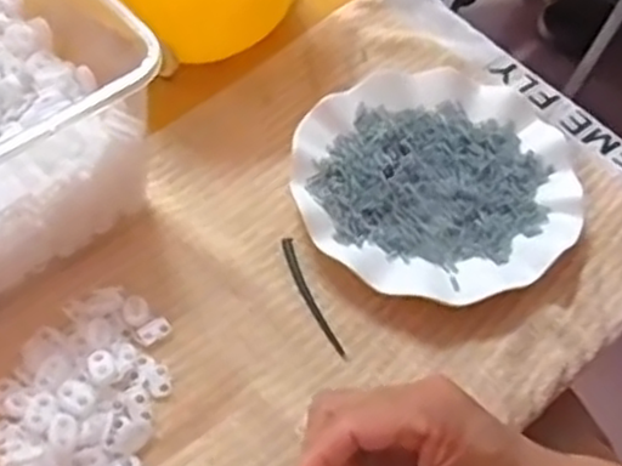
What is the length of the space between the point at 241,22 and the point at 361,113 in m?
0.10

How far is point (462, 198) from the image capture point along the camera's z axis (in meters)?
0.54

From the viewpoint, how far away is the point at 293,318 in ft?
1.63

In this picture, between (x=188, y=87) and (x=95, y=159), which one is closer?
(x=95, y=159)

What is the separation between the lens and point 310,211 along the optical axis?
1.701ft

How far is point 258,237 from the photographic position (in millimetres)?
531

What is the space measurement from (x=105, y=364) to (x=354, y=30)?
1.063ft

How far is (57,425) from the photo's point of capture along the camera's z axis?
0.44 m

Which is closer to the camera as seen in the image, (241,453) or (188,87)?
(241,453)

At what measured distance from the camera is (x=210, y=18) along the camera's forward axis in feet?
1.81

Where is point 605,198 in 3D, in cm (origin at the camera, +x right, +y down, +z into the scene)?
(20.2, -2.4, 56.2)

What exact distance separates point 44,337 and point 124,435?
80 mm

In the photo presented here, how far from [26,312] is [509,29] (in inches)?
48.41

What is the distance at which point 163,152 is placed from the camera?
57.1cm

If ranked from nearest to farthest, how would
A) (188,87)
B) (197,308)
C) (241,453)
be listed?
(241,453) → (197,308) → (188,87)

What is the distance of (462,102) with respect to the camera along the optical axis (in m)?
0.57

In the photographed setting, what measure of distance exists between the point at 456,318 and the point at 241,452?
151mm

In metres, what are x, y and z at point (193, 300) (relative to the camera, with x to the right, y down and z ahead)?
(-0.072, 0.041, 0.504)

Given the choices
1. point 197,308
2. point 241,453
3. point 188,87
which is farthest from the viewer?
point 188,87

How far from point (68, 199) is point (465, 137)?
0.27 metres

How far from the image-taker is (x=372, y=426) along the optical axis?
1.184 feet

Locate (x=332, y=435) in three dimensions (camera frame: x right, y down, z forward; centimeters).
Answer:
(0.9, 8.9, 36.1)

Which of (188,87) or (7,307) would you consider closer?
(7,307)
